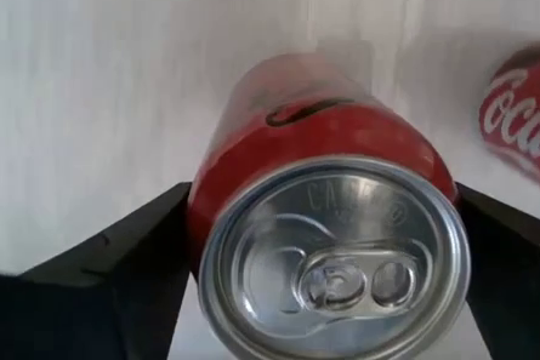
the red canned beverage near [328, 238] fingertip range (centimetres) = 3.1
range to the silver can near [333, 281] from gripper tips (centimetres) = 3.1
